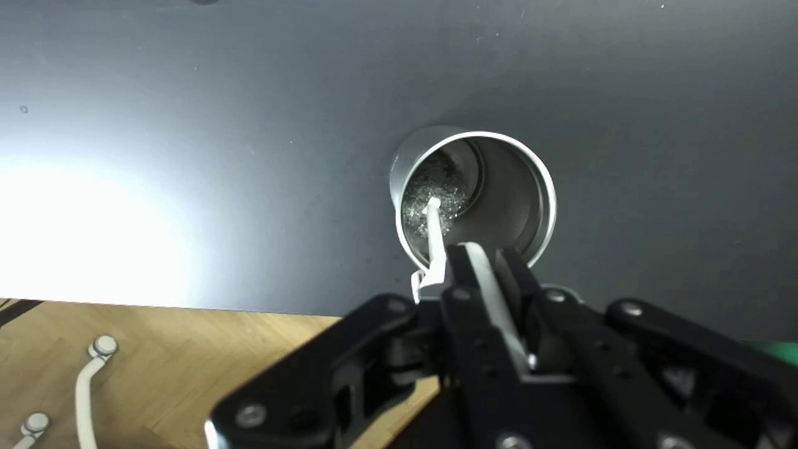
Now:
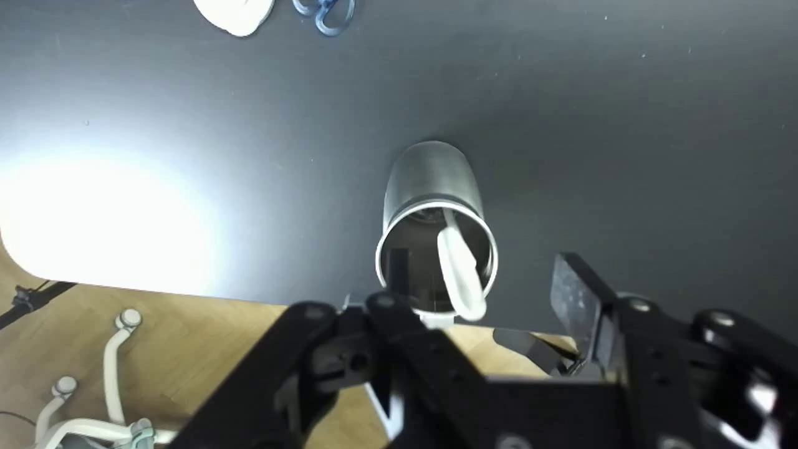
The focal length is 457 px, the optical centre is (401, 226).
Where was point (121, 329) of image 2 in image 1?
[95, 358]
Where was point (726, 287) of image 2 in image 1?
[762, 267]
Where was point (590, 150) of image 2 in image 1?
[606, 119]
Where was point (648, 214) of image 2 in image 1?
[673, 189]
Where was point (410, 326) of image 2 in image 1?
on the gripper
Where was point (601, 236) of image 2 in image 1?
[622, 216]
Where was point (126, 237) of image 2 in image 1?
[80, 246]
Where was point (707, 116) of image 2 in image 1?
[735, 73]
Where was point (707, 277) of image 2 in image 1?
[740, 256]
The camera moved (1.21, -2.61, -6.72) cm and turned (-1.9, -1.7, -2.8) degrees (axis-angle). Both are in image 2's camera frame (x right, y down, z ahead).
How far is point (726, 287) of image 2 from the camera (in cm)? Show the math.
Same point in image 1: (762, 267)
Lens distortion: small
Corrected for the turn = (762, 267) rotated by (1.9, 1.7, 2.8) degrees = (781, 271)
Parallax in x = 781 − 726 = 55 px
Pixels from centre = 781 − 401 = 380 px
Depth = (focal length × move right − pixels from centre × move ahead) ÷ parallax = (457 × 1.21 − 380 × (-6.72)) ÷ 55 = (552.97 − (-2553.6)) ÷ 55 = 3106.57 ÷ 55 = 56.5 cm
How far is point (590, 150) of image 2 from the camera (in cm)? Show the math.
Same point in image 1: (606, 119)
Lens distortion: small
Corrected for the turn = (606, 119) rotated by (1.9, 1.7, 2.8) degrees = (630, 112)
Parallax in x = 630 − 590 = 40 px
Pixels from centre = 630 − 401 = 229 px
Depth = (focal length × move right − pixels from centre × move ahead) ÷ parallax = (457 × 1.21 − 229 × (-6.72)) ÷ 40 = (552.97 − (-1538.88)) ÷ 40 = 2091.85 ÷ 40 = 52.3 cm
